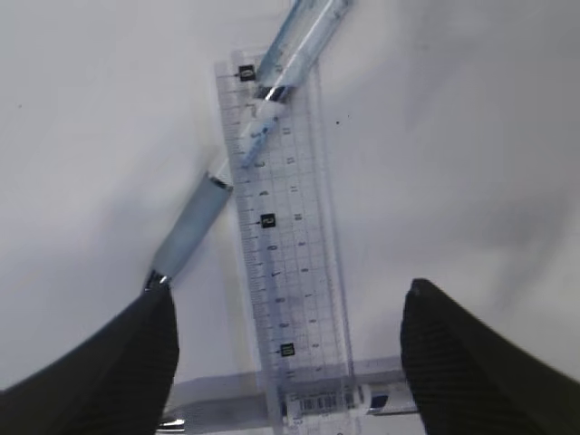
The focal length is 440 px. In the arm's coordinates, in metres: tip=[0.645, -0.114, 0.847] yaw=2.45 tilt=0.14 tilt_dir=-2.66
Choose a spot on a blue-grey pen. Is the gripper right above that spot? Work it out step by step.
Blue-grey pen: pixel (313, 20)
Spot straight below the gripper: (279, 237)
Offset right in the image ≈ 0.011 m
Offset up in the image ≈ 0.074 m
Image right, in the arm's axes = (cos(yaw), sin(yaw)) = (cos(2.45), sin(2.45)) = (-0.770, 0.638)
Image up, in the arm's axes = (-sin(yaw), cos(yaw)) = (-0.638, -0.770)
Move = offset right · image right + offset up · image up = 0.011 · (-0.770, 0.638) + 0.074 · (-0.638, -0.770) = (-0.056, -0.050) m
New position = tip + move = (0.645, -0.114) + (-0.056, -0.050) = (0.589, -0.164) m
Distance to move = √((-0.056)² + (-0.050)²) = 0.075 m
Lined up (within 0.02 m)? 0.075 ≥ 0.02, so no
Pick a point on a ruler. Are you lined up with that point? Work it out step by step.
Ruler: pixel (283, 192)
Spot straight below the gripper: (279, 237)
Offset right in the image ≈ 0.001 m
Offset up in the image ≈ 0.016 m
Image right, in the arm's axes = (cos(yaw), sin(yaw)) = (cos(2.45), sin(2.45)) = (-0.770, 0.638)
Image up, in the arm's axes = (-sin(yaw), cos(yaw)) = (-0.638, -0.770)
Move = offset right · image right + offset up · image up = 0.001 · (-0.770, 0.638) + 0.016 · (-0.638, -0.770) = (-0.011, -0.012) m
New position = tip + move = (0.645, -0.114) + (-0.011, -0.012) = (0.634, -0.126) m
Distance to move = √((-0.011)² + (-0.012)²) = 0.016 m
Lined up (within 0.02 m)? 0.016 < 0.02, so yes
